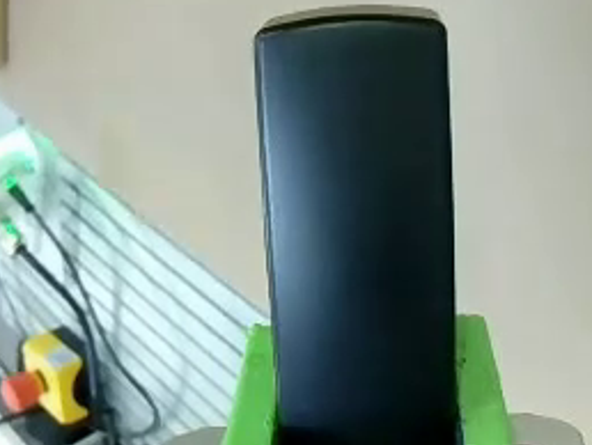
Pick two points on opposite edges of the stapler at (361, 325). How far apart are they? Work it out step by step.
Real span ≈ 2.6 cm
Edge pixels: (272, 329), (455, 322)
Span in the image = √((455 − 272)² + (329 − 322)²) = 183 px
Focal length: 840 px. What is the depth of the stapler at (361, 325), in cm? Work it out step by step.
Distance = focal length × real span / span in the image = 840 × 2.6 / 183 = 11.9 cm
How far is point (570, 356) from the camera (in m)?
0.282
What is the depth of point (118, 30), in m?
0.410
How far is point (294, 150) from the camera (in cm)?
11.6
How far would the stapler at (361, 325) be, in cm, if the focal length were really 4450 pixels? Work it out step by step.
Distance = focal length × real span / span in the image = 4450 × 2.6 / 183 = 63.2 cm
